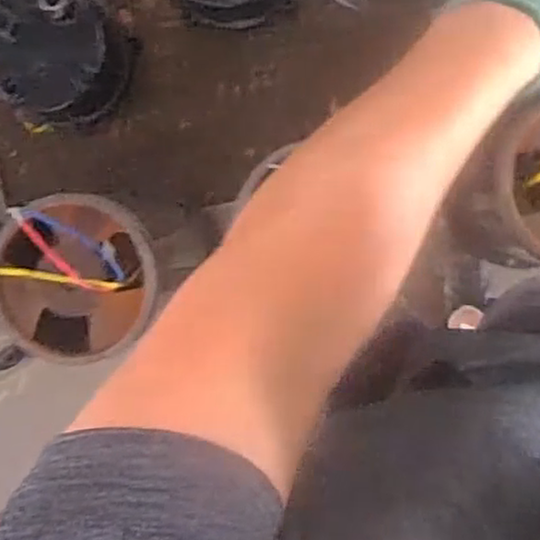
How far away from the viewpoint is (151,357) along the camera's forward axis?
0.959ft

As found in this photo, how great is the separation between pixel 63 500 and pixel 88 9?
0.478 meters

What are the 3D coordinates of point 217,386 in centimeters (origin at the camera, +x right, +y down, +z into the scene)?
(-2.2, 4.8, 29.0)

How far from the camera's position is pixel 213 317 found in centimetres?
29.5

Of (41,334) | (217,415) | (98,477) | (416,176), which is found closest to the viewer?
(98,477)

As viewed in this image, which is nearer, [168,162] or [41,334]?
[41,334]

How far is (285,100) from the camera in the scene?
654 mm

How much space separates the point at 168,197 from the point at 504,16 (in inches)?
14.54

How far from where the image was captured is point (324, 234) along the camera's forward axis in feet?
1.056

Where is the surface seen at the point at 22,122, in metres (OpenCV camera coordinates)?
(-0.236, -0.141, 0.679)

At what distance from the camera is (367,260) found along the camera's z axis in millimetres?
328

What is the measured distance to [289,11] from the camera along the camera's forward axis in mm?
631

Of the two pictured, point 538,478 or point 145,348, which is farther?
point 538,478

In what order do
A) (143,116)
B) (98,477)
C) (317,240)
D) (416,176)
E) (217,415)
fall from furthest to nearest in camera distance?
1. (143,116)
2. (416,176)
3. (317,240)
4. (217,415)
5. (98,477)

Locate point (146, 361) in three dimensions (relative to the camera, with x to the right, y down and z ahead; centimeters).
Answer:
(-5.1, 3.8, 29.2)

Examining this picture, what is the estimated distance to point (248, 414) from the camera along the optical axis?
0.956 feet

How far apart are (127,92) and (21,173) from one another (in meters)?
0.131

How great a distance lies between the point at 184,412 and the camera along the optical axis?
0.940ft

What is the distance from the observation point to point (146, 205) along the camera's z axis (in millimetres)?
688

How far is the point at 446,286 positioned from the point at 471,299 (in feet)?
0.176

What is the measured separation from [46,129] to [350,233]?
449mm

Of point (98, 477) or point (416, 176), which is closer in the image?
point (98, 477)
